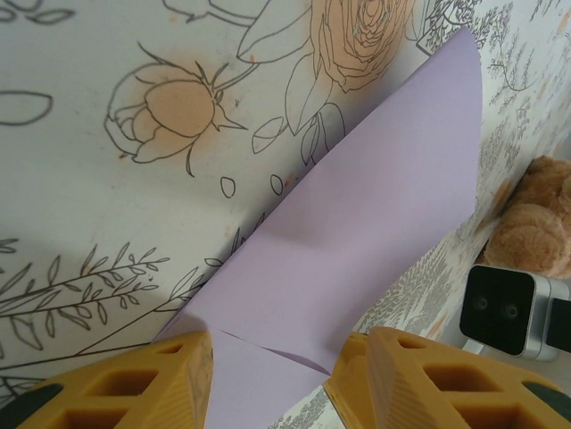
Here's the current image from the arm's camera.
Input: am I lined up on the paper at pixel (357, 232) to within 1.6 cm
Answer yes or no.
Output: No
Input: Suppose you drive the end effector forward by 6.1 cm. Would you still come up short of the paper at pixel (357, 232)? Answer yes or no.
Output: No
